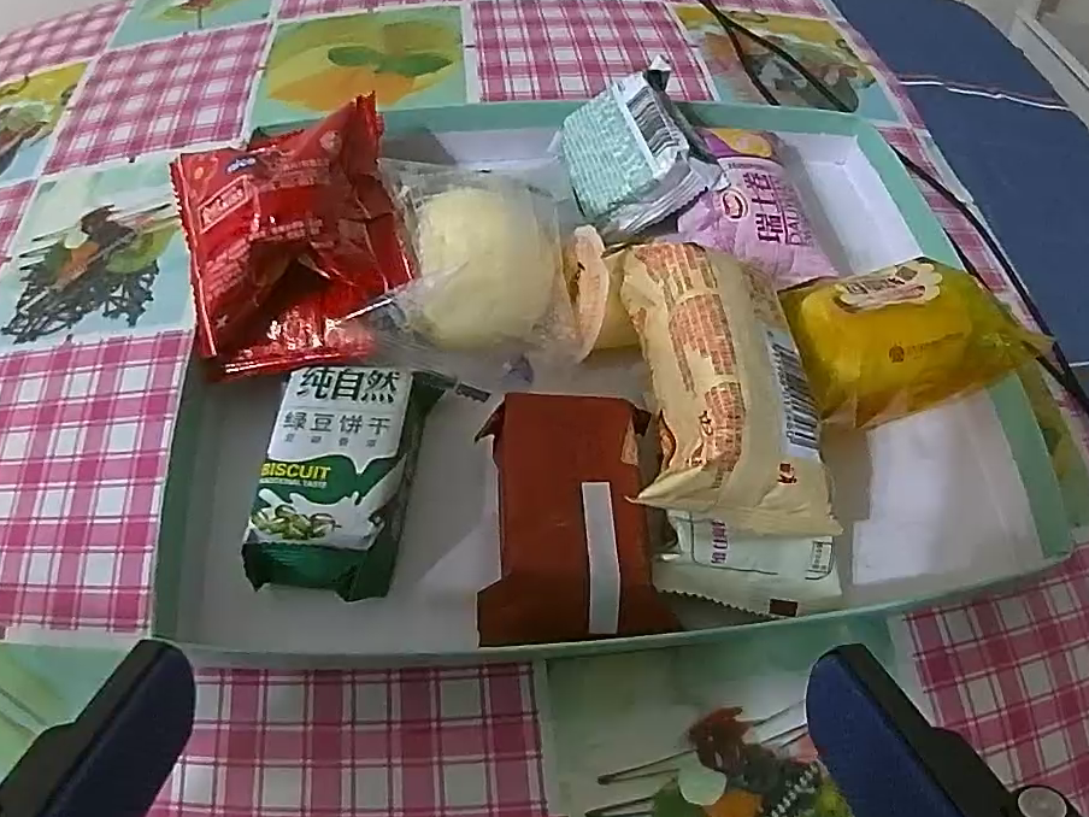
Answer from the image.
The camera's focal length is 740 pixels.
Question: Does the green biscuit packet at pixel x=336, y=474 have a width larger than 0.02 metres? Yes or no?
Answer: Yes.

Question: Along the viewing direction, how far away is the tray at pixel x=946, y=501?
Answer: 0.227 metres.

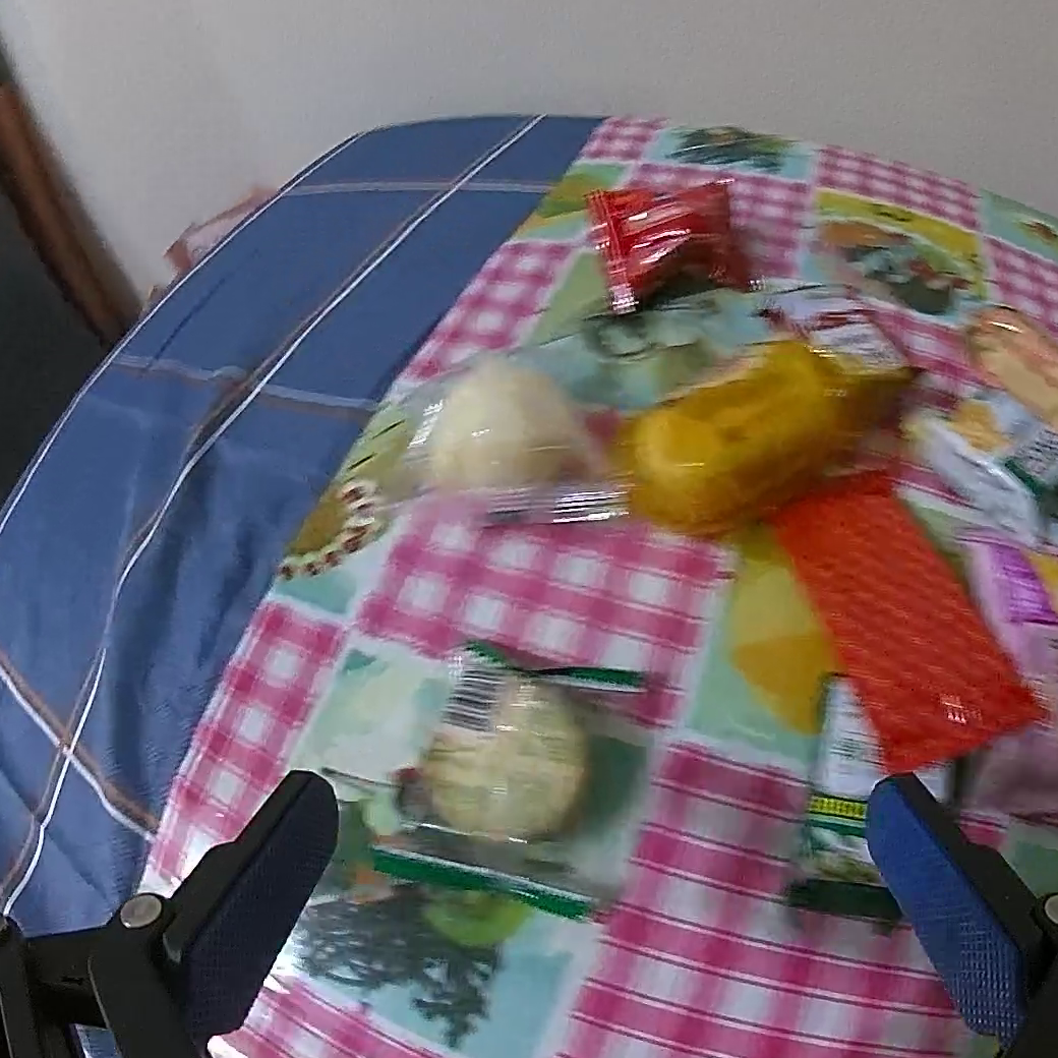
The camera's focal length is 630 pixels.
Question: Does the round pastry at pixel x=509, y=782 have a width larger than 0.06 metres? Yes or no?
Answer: No.

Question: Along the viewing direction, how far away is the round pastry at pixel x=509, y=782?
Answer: 0.170 metres.

